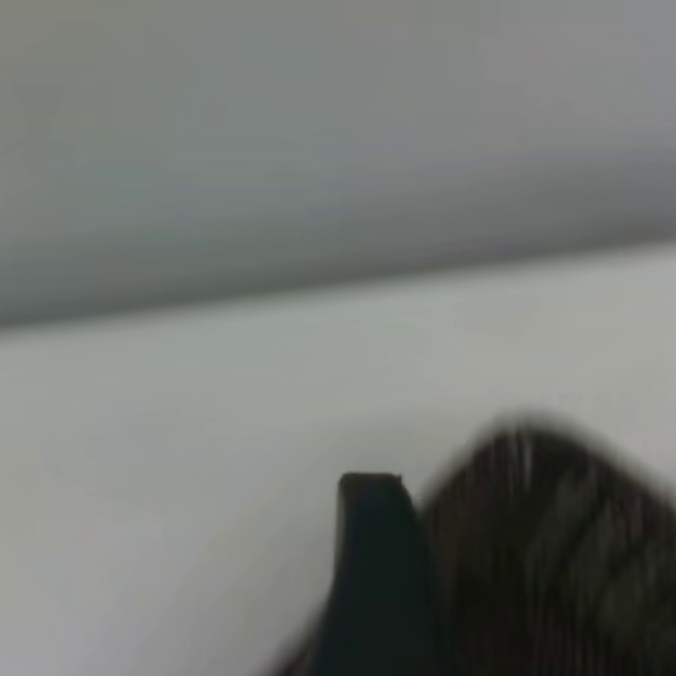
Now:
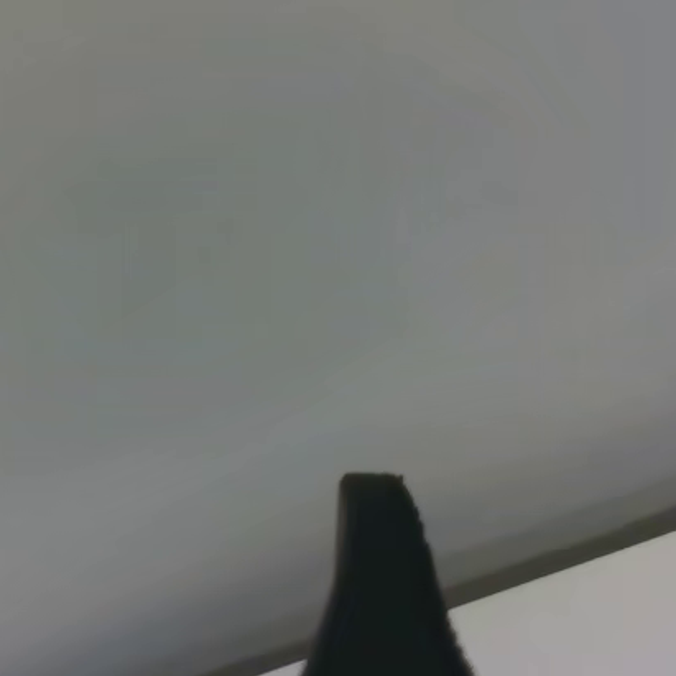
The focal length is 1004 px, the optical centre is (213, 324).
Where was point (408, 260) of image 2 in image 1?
[202, 7]
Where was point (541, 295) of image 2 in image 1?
[296, 74]
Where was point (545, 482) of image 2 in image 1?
[262, 241]
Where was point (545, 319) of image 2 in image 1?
[294, 96]
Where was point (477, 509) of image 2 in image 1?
[205, 250]
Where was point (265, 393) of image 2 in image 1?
[60, 92]
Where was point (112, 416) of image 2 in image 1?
out of view
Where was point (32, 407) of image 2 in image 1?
out of view
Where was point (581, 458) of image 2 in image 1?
[294, 228]
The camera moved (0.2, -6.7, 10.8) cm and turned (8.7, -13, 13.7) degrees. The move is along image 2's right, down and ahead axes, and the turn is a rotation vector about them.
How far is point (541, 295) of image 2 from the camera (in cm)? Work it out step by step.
In image 1: (296, 74)
Lens distortion: small
With the camera's turn undone = (296, 74) rotated by (-8.7, 13, -13.7) degrees = (481, 184)
Parallax in y = 184 - 295 = -111 px
Pixels from centre = 184 - 324 = -140 px
Depth = (focal length · move down - pixels from centre · move ahead) / parallax = (1004 · (-6.7) - (-140) · 10.8) / (-111) = (-6726.8 - (-1512)) / (-111) = -5214.8 / (-111) = 47.0 cm
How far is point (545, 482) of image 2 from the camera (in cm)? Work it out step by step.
In image 1: (262, 241)
Lens distortion: small
With the camera's turn undone = (262, 241) rotated by (-8.7, 13, -13.7) degrees = (491, 355)
Parallax in y = 355 - 482 = -127 px
Pixels from centre = 355 - 324 = 31 px
Depth = (focal length · move down - pixels from centre · move ahead) / parallax = (1004 · (-6.7) - 31 · 10.8) / (-127) = (-6726.8 - 334.8) / (-127) = -7061.6 / (-127) = 55.6 cm
